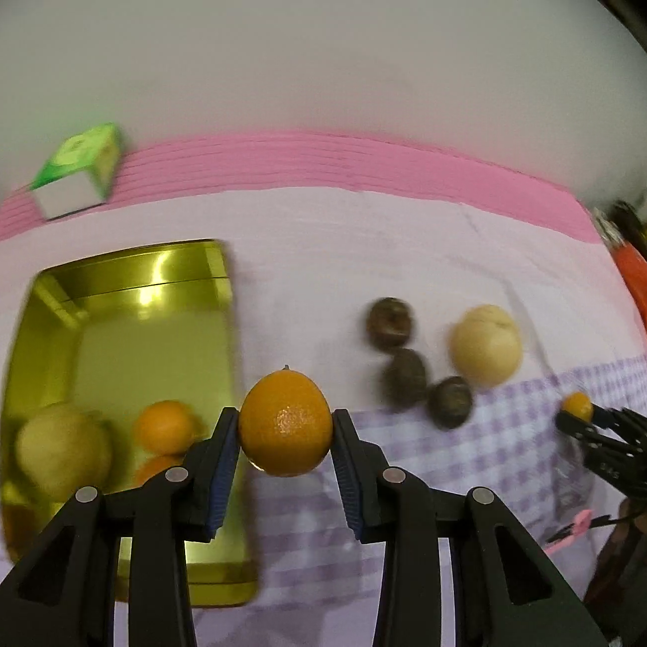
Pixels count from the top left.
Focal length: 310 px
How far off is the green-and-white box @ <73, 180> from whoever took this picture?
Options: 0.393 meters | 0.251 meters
0.251 meters
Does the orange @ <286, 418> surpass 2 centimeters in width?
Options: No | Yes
Yes
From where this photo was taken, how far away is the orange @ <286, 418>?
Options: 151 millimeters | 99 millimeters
99 millimeters
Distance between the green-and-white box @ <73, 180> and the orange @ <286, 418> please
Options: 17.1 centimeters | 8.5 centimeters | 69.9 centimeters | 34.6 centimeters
34.6 centimeters
